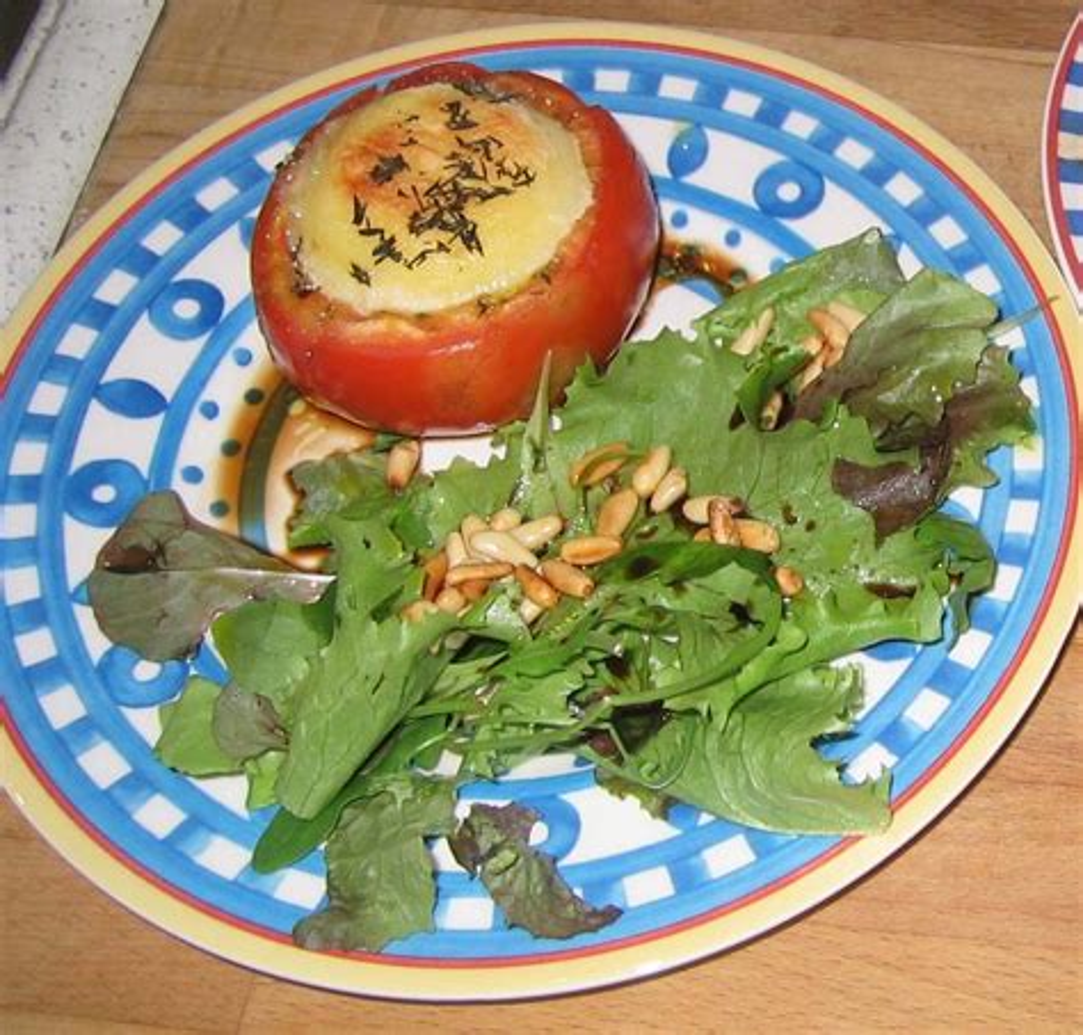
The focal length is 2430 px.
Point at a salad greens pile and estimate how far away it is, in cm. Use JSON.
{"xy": [611, 652], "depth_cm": 51.8}
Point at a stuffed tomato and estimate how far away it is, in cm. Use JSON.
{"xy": [453, 247], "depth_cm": 56.0}
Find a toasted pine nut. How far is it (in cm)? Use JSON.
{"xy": [478, 572], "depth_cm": 52.7}
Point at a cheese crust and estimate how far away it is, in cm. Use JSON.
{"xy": [432, 199], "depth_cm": 56.4}
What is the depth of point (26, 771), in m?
0.538
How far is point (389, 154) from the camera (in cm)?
57.1
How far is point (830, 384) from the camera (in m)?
0.542
